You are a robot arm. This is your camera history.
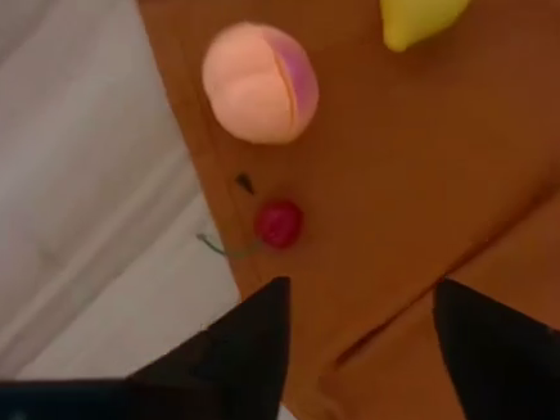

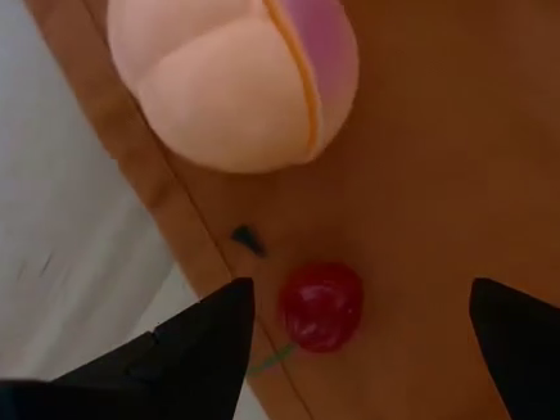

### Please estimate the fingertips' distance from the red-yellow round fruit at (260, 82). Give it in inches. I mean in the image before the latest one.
4.4 inches

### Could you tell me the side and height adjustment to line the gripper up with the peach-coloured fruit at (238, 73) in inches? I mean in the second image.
left: 1.0 inches, up: 2.2 inches

